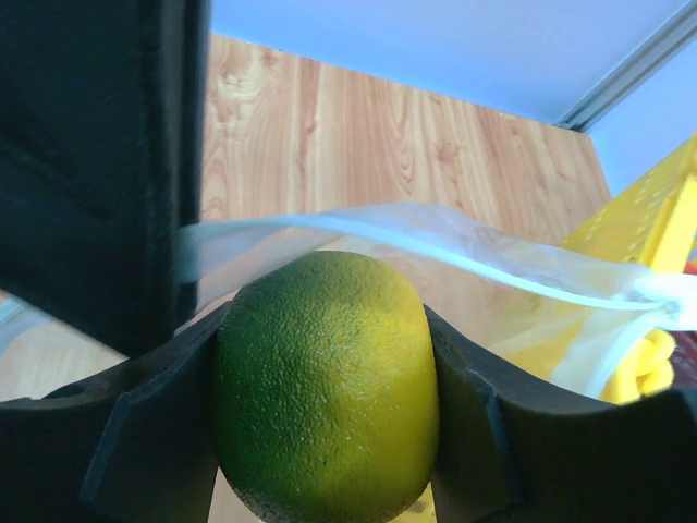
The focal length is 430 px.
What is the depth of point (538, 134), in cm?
61.2
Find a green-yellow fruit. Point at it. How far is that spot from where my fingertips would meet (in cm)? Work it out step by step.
Where the fingertips would meet: at (326, 314), depth ≈ 14.9 cm
Green-yellow fruit: at (325, 392), depth ≈ 9.1 cm
Ahead = object depth − fingertip depth = 9.1 − 14.9 = -5.8 cm
Right of the fingertips ≈ 0.2 cm
Down from the fingertips ≈ 0.9 cm
Distance = √(ahead² + right² + down²) = √((-5.8)² + 0.2² + 0.9²) = 5.9 cm
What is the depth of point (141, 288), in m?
0.076
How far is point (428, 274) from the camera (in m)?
0.438
